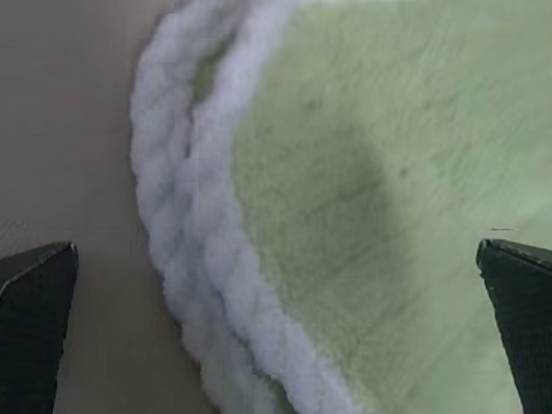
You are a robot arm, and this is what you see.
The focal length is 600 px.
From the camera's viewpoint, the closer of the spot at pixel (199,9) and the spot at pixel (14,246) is the spot at pixel (14,246).
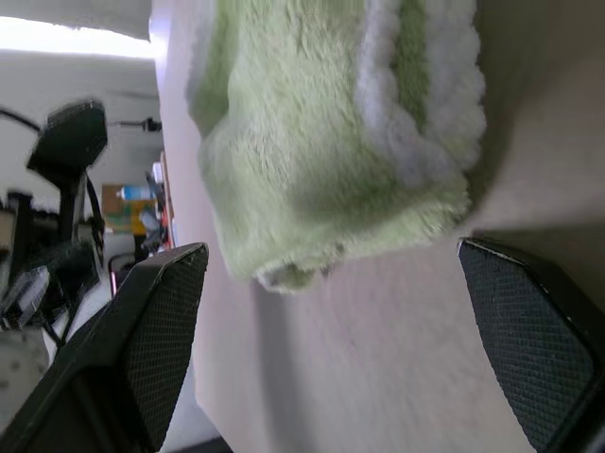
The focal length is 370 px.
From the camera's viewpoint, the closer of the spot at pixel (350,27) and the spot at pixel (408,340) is the spot at pixel (350,27).
